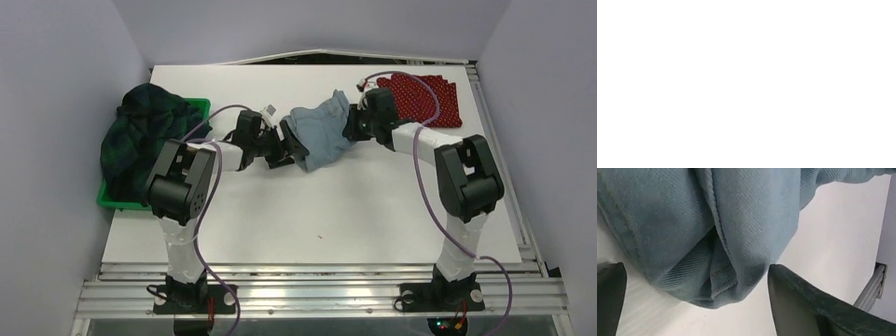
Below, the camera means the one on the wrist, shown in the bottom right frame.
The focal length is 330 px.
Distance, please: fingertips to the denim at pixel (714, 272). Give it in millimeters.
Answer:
The distance from the fingertips to the denim at pixel (714, 272) is 13 mm.
